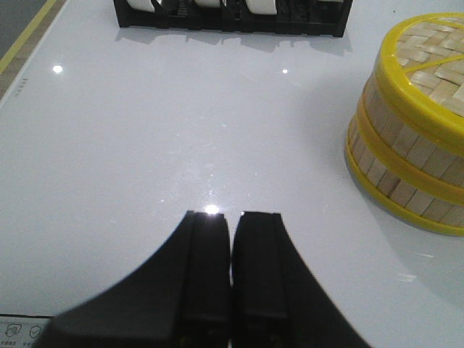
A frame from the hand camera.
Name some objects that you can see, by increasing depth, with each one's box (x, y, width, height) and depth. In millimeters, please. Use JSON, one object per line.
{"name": "bamboo steamer basket", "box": [345, 13, 119, 223], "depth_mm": 345}
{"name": "black rack", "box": [114, 0, 238, 37], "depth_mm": 629}

